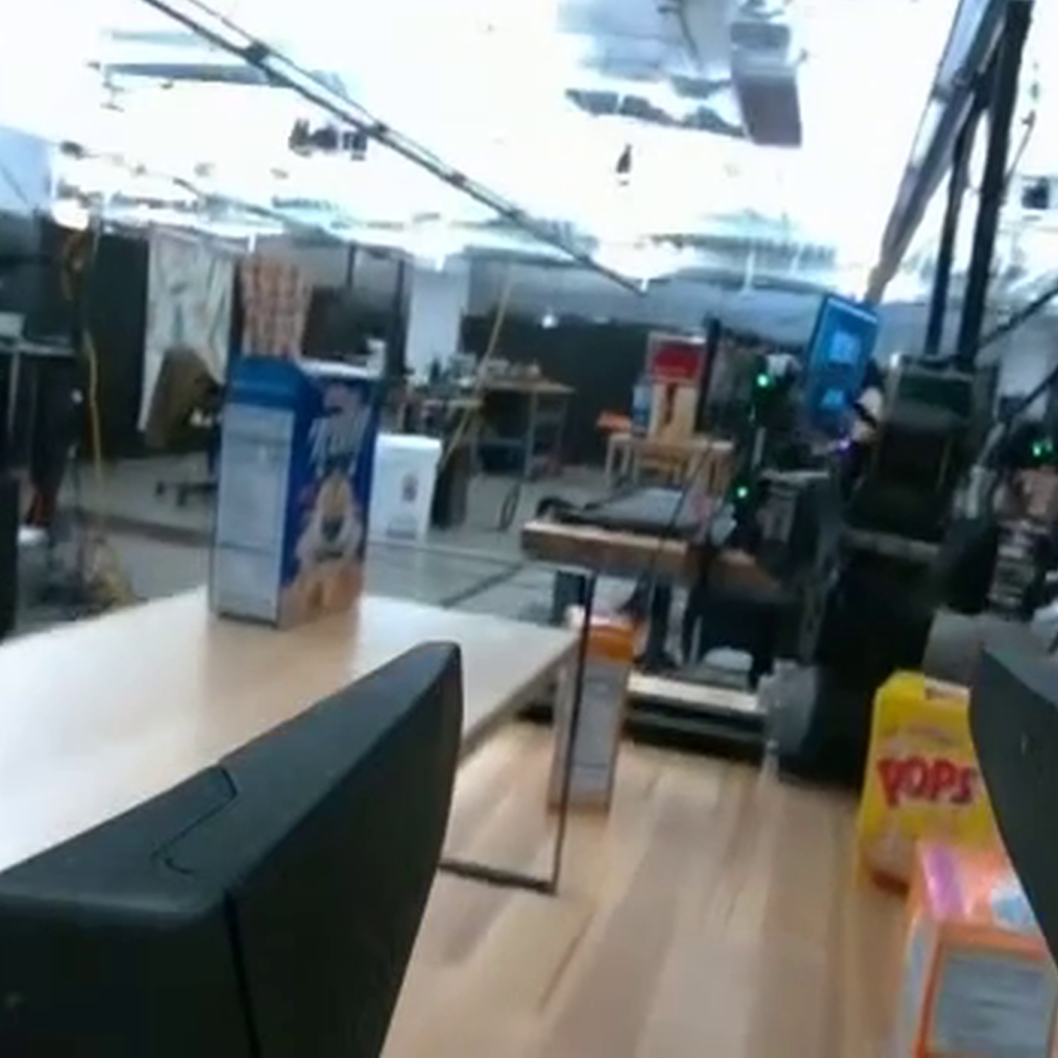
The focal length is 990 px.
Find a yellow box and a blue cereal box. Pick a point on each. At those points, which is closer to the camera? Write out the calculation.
Yellow box: at (926, 804), depth ≈ 57.4 cm
Blue cereal box: at (301, 404), depth ≈ 44.6 cm
Comparison: 44.6 < 57.4
Answer: blue cereal box
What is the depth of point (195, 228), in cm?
489.3
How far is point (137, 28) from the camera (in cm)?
470.7
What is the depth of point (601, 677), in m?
0.636
